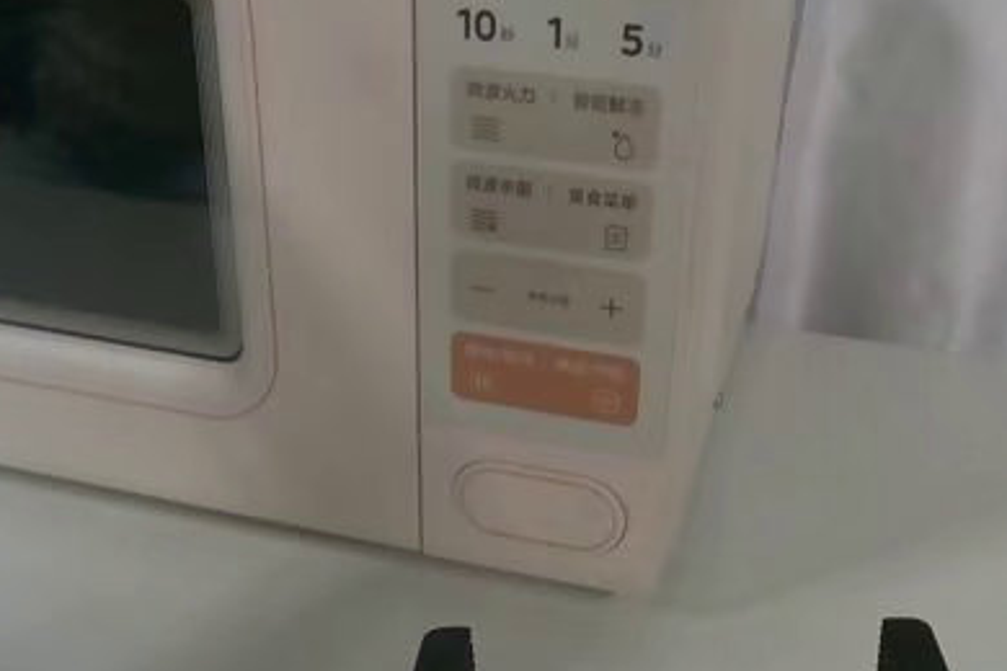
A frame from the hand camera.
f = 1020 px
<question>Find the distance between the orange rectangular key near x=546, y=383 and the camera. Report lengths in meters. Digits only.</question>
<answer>0.306</answer>
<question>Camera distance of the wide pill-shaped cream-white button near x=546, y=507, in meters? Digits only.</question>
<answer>0.325</answer>
